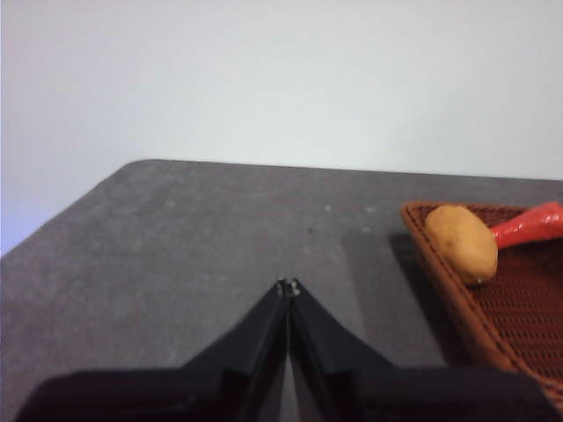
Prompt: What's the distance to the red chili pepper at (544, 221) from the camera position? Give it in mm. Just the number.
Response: 432

